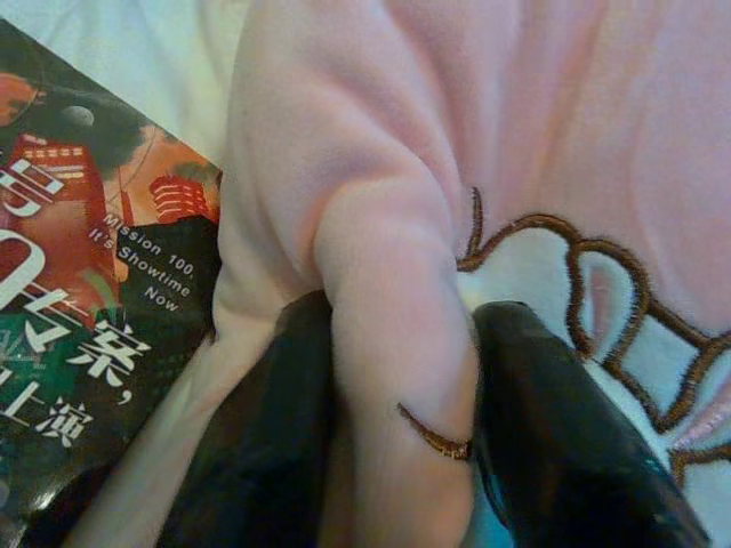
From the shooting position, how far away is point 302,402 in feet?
0.20

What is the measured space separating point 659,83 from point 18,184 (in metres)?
0.14

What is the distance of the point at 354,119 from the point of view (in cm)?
8.9

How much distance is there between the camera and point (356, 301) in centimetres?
7.3

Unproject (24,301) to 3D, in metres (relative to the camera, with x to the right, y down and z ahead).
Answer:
(-0.075, 0.006, 0.101)

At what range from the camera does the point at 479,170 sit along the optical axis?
96 millimetres

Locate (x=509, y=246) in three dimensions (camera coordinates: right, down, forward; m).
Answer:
(0.030, -0.006, 0.097)

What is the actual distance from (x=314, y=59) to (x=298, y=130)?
1.4 cm

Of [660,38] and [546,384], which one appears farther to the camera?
[660,38]

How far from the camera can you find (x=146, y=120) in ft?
0.44

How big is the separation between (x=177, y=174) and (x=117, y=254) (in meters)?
0.03

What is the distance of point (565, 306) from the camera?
93 millimetres

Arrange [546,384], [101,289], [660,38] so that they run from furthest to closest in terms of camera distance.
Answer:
[101,289], [660,38], [546,384]

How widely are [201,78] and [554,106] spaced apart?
114 mm

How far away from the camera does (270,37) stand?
0.303ft

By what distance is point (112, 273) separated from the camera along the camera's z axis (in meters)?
0.11

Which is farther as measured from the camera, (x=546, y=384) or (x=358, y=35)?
(x=358, y=35)

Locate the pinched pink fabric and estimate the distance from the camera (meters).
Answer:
(401, 377), 0.067 meters
